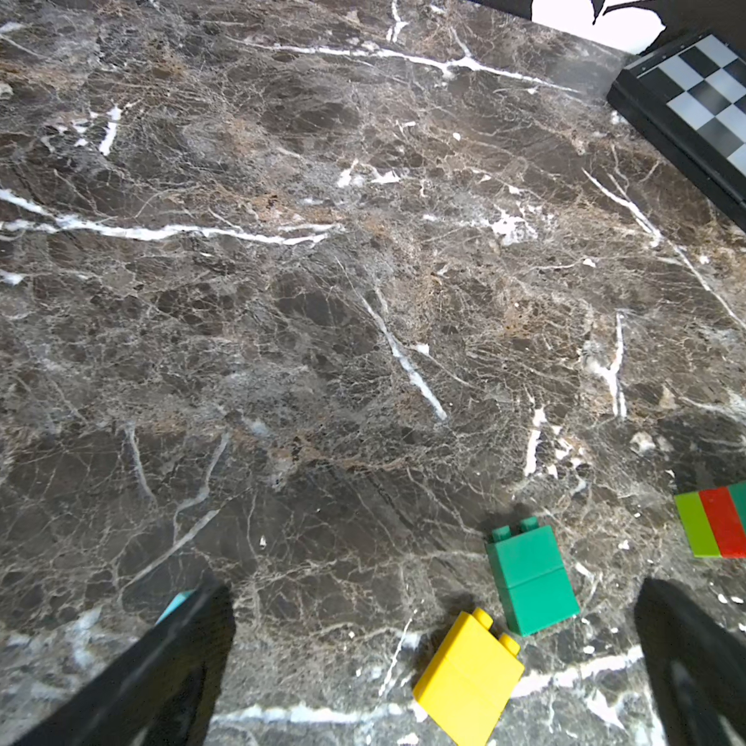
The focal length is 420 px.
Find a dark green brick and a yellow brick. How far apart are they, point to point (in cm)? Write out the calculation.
Dark green brick: pixel (533, 579), depth ~ 19.9 cm
Yellow brick: pixel (467, 678), depth ~ 17.9 cm
Difference in the image plane ~ 4.5 cm
Depth difference = 19.9 - 17.9 = 2.0 cm
Distance = sqrt(difference in the image plane**2 + depth difference**2) = sqrt(4.5**2 + 2.0**2) = 4.9 cm
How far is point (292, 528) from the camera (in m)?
0.202
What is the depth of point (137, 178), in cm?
25.9
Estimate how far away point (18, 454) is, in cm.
19.3
